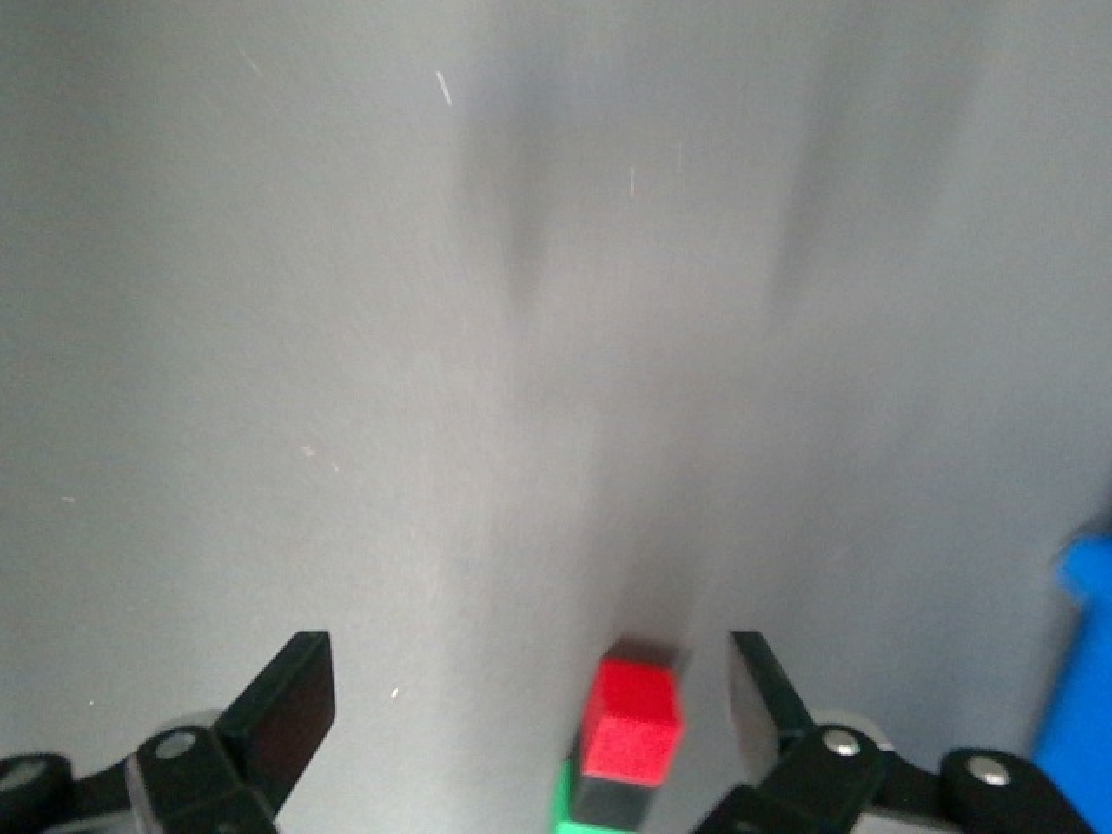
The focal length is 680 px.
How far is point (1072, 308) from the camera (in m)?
0.254
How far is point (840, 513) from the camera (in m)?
0.287
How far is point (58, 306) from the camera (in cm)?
25.7
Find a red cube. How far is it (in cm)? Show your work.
Position in the image: (631, 730)
Endpoints: (622, 780), (643, 664)
Apparent span = √((643 − 622)² + (780 − 664)²) = 118 px
Actual span ≈ 5.0 cm
Distance = focal length × actual span ÷ apparent span = 680 × 5.0 ÷ 118 = 28.8 cm
